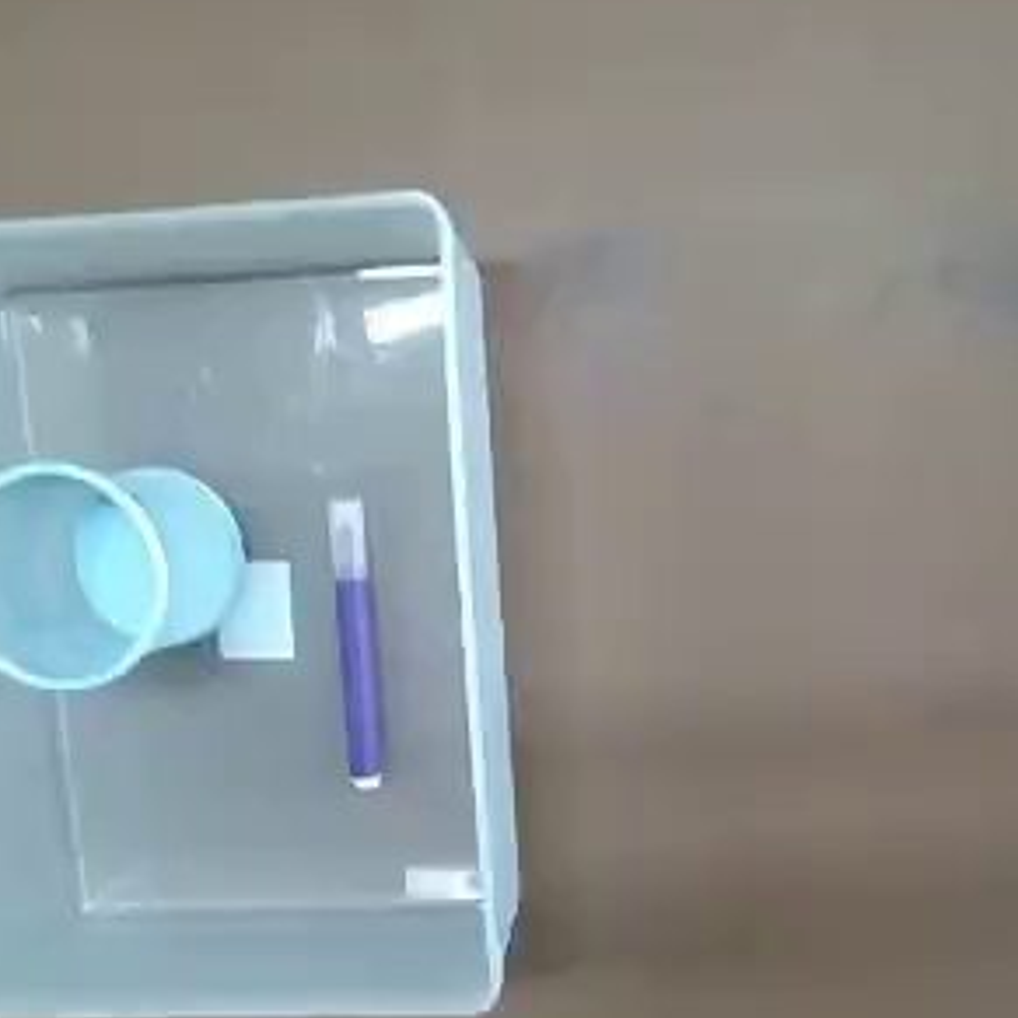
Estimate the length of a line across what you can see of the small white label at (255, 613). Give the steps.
Real span: about 4.4 cm
Edges: (255, 564), (255, 659)
Apparent span = 659 - 564 = 95 px
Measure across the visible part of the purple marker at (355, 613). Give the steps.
Real span: about 13.2 cm
Edges: (347, 502), (369, 788)
Apparent span = sqrt((369 - 347)^2 + (788 - 502)^2) = 287 px
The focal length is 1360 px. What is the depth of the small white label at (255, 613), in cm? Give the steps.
Depth = focal length * real span / apparent span = 1360 * 4.4 / 95 = 63.0 cm
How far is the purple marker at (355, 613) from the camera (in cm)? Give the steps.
Depth = focal length * real span / apparent span = 1360 * 13.2 / 287 = 62.6 cm
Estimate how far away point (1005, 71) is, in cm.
56.6
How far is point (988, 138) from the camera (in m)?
0.571
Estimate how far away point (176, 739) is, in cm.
64.1
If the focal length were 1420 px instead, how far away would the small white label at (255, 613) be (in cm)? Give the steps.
Depth = focal length * real span / apparent span = 1420 * 4.4 / 95 = 65.8 cm
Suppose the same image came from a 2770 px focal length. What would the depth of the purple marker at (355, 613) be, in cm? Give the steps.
Depth = focal length * real span / apparent span = 2770 * 13.2 / 287 = 127.4 cm
